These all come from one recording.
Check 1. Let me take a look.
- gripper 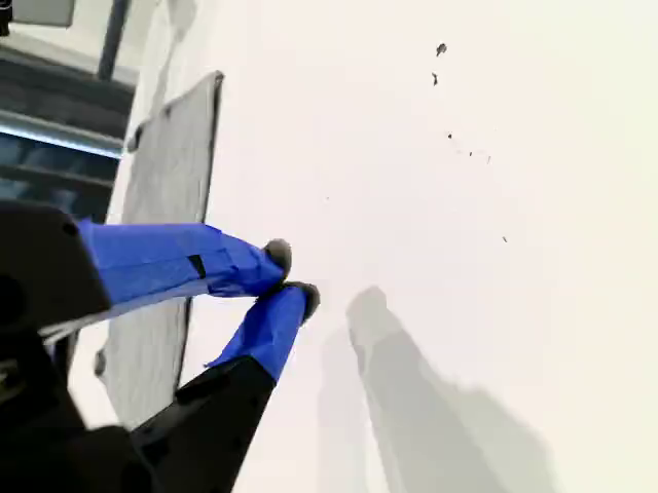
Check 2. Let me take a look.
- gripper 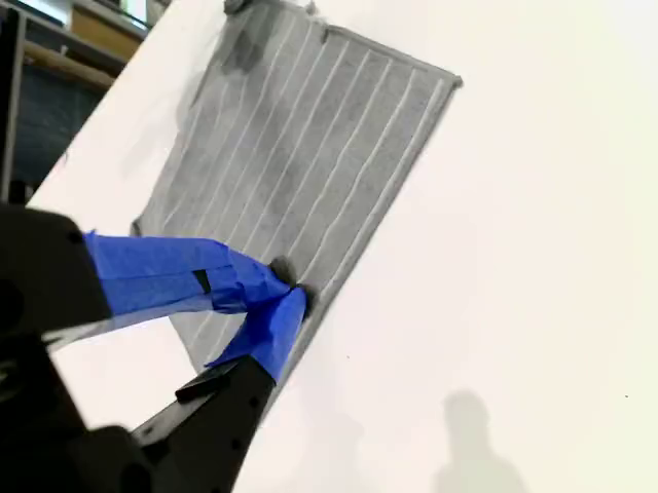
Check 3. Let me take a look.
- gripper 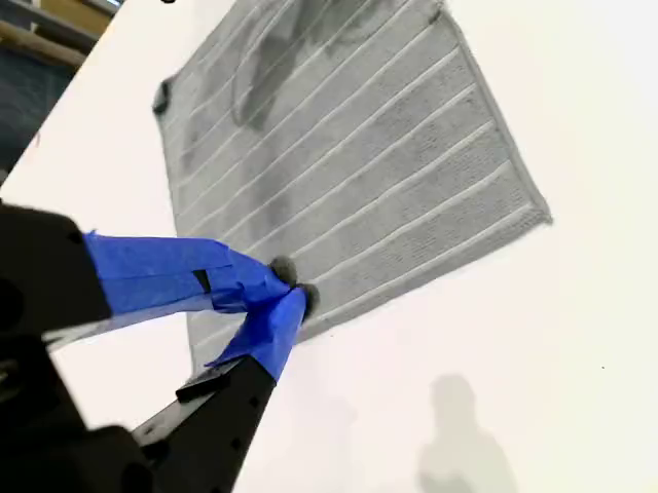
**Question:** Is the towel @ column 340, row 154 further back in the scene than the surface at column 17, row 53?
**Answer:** nope

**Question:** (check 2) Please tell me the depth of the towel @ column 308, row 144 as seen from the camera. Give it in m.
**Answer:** The towel @ column 308, row 144 is at a depth of 0.346 meters.

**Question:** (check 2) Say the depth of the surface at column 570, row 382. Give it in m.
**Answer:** The depth of the surface at column 570, row 382 is 0.201 meters.

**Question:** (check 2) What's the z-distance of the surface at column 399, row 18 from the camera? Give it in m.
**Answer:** The distance from the camera to the surface at column 399, row 18 is 0.315 meters.

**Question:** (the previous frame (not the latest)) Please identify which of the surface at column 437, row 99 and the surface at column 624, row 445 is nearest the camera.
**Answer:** Of the surface at column 437, row 99 and the surface at column 624, row 445, the camera is closer to the surface at column 624, row 445.

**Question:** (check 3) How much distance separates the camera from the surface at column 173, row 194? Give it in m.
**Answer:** The estimated depth of the surface at column 173, row 194 from the camera is 0.429 meters.

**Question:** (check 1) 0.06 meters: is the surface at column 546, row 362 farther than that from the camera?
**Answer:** yep

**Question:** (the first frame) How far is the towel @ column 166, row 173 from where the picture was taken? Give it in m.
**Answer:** The camera sees the towel @ column 166, row 173 at a depth of 0.387 meters.

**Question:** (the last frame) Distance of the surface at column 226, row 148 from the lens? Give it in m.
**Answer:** The distance between the lens and the surface at column 226, row 148 is 0.387 meters.

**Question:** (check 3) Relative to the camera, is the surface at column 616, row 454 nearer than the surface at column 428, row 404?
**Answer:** yep

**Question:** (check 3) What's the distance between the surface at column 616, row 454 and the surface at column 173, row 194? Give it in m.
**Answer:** The segment joining the surface at column 616, row 454 and the surface at column 173, row 194 has a length of 0.379 meters.

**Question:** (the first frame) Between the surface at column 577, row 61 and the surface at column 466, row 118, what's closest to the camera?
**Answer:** Of the surface at column 577, row 61 and the surface at column 466, row 118, the shallower in depth is the surface at column 577, row 61.

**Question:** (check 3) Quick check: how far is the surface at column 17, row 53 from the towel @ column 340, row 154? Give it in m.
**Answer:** A string stretched from the surface at column 17, row 53 to the towel @ column 340, row 154 would measure 2.159 meters.

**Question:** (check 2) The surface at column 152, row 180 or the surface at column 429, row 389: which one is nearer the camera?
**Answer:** Comparing how far the surface at column 152, row 180 and the surface at column 429, row 389 are from the camera, the nearer is the surface at column 429, row 389.

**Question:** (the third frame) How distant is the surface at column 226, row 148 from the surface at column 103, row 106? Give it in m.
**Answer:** The straight-line distance between the surface at column 103, row 106 and the surface at column 226, row 148 is 0.289 meters.

